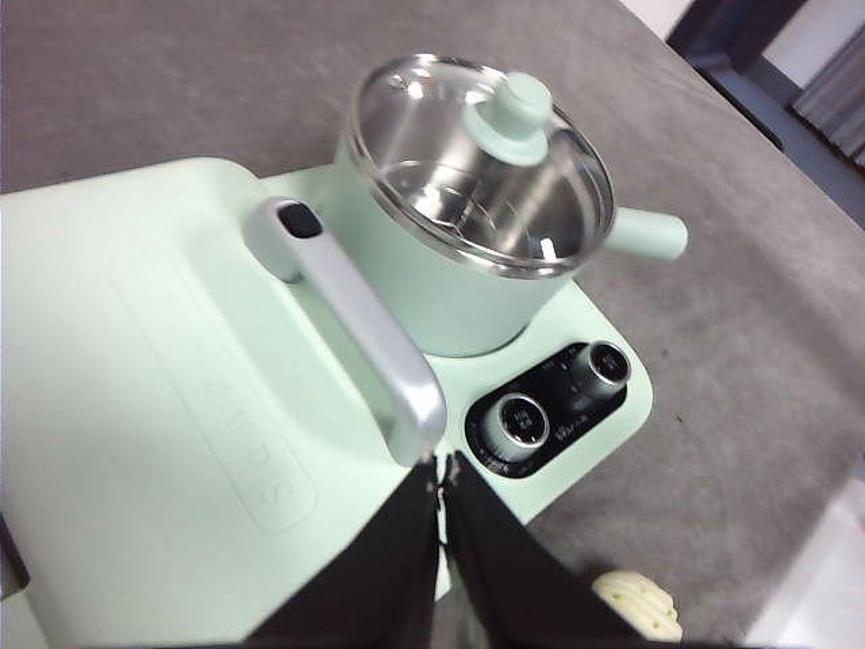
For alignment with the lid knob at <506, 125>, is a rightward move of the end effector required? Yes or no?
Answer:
yes
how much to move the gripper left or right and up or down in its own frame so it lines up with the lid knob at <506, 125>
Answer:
right 3.1 cm; up 5.7 cm
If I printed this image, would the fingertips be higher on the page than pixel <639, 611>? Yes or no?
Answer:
yes
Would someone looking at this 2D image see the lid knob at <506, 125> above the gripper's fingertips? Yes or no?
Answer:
yes
